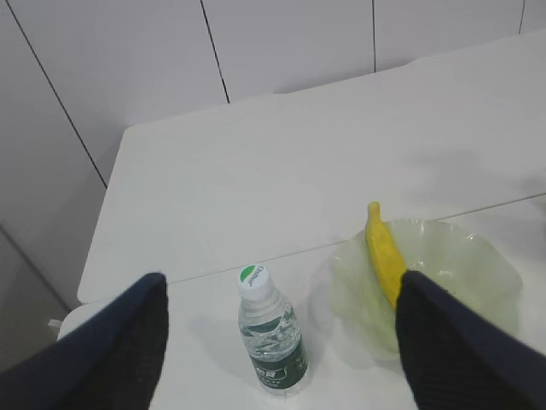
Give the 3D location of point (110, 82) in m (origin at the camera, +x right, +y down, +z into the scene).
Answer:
(-0.400, -0.267, 1.034)

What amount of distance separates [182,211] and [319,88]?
52.2 cm

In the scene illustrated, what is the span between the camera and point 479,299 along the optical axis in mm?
517

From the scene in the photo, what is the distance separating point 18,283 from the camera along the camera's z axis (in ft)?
4.205

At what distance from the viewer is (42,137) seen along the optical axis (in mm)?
1088

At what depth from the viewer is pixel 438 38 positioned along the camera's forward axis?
1112 millimetres

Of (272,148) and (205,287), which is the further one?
(272,148)

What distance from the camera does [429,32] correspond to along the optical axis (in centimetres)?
109.6

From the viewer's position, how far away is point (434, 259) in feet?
1.869

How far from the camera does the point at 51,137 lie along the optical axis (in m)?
1.092

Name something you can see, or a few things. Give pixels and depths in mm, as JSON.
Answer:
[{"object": "upright bottle", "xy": [271, 331], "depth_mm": 405}]

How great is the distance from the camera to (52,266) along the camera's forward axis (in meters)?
1.353

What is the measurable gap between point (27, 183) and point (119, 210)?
51.3 centimetres

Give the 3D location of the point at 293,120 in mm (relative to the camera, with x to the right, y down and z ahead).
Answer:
(45, -169, 988)

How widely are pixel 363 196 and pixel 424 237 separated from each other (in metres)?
0.170

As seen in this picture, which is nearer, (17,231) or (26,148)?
(26,148)

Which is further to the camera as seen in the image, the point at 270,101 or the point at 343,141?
the point at 270,101

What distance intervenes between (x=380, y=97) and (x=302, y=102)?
0.622 feet
